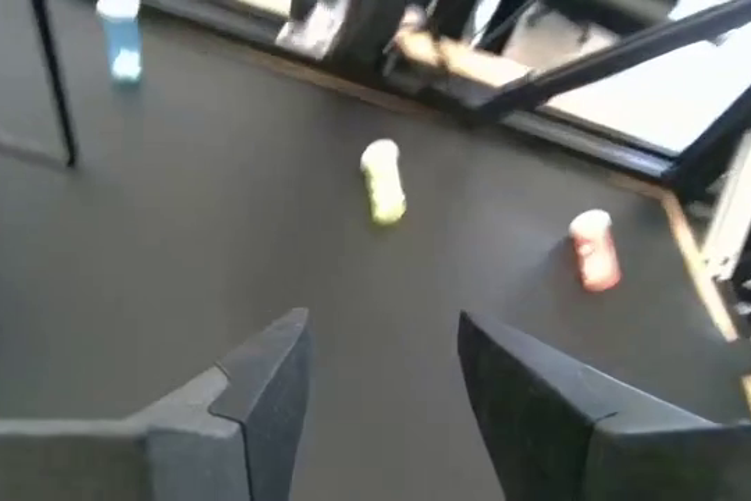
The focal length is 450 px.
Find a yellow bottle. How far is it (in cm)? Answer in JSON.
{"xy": [380, 159], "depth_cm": 35.4}
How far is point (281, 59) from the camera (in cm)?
44.3
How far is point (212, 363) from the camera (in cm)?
24.3
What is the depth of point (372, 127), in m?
0.42
